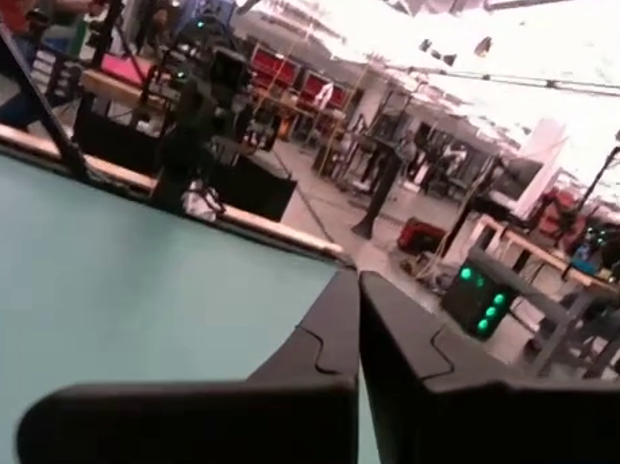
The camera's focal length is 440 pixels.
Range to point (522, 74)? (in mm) I'd say 4831 millimetres.
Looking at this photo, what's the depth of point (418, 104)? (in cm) Close to 509.5 centimetres.
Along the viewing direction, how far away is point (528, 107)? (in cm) 483.9 centimetres from the camera.
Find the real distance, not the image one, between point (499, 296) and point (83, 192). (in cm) Roughly 346.8 centimetres in a straight line.
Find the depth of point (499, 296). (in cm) I'd estimate 354.9 centimetres.
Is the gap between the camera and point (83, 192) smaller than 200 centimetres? Yes.
